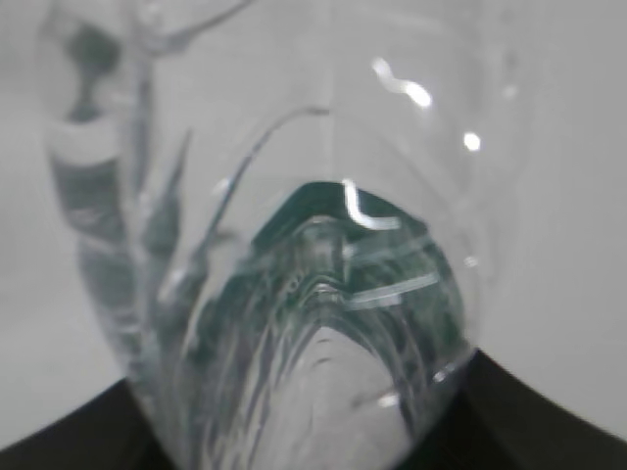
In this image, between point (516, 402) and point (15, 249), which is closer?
point (516, 402)

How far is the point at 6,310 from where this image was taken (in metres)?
0.21

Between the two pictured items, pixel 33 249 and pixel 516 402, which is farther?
pixel 33 249

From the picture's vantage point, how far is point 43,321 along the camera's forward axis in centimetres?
23.4

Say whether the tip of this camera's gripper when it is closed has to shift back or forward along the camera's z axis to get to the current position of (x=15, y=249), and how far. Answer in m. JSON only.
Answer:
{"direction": "forward", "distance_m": 0.090}

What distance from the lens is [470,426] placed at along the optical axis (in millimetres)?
71

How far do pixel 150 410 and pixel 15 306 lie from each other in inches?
7.11

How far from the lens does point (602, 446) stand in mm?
61

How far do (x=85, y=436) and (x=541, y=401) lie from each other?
66mm

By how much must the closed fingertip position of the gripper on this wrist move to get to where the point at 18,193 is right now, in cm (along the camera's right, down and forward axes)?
(-12.7, -3.6, 8.7)

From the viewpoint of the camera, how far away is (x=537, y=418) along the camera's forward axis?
0.229ft

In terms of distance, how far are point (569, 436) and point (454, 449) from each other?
2.1cm

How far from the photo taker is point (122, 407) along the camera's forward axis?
0.240ft

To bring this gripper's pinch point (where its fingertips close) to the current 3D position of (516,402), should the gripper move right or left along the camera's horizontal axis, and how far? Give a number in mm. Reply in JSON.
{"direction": "right", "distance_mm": 32}

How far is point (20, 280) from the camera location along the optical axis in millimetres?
217

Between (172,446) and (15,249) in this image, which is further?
(15,249)

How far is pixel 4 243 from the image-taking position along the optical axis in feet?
0.68

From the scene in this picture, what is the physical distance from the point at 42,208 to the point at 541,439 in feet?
0.74

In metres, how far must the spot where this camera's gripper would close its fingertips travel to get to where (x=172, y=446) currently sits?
0.05

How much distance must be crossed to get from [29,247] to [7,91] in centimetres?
6.8

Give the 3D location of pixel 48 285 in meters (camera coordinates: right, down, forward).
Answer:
(-0.129, 0.033, 0.233)

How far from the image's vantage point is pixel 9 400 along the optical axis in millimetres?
221

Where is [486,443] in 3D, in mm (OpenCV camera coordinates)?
(23, 30, 65)

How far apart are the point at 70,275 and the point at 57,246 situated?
0.77 inches

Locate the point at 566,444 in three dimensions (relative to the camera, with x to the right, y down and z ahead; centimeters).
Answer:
(3.2, 2.9, 6.2)
